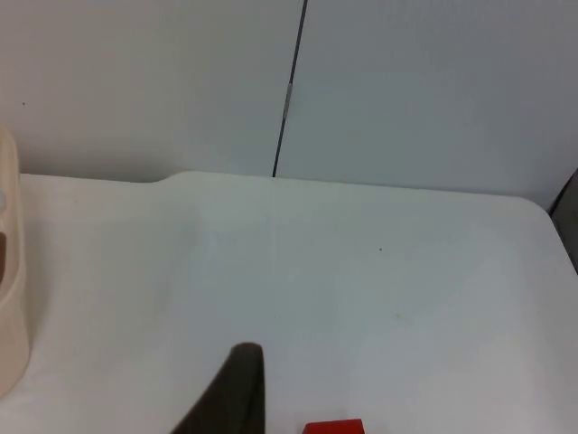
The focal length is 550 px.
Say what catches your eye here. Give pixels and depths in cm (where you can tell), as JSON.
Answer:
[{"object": "grey wall", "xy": [424, 90], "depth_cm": 64.8}, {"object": "block", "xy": [333, 427]}]

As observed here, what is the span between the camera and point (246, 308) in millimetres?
593

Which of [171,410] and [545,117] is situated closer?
[171,410]

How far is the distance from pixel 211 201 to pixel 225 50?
189 mm

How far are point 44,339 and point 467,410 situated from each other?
0.419 m

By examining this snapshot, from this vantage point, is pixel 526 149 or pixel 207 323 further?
pixel 526 149

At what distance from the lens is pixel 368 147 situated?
71.2 cm

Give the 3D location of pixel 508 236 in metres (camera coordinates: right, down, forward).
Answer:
(0.295, 0.005, 0.740)

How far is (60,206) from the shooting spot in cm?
65.1

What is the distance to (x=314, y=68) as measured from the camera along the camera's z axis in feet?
2.016

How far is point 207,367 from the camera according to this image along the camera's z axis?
539mm

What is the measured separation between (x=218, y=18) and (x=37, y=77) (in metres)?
0.212

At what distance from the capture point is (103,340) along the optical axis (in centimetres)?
54.1

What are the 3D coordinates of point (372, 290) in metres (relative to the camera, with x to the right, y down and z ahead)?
(0.098, 0.067, 0.638)

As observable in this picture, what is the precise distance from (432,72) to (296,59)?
0.156 m

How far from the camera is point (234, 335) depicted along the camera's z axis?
0.568 m

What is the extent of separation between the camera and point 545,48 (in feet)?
2.005

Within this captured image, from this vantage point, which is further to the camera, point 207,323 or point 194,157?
point 194,157
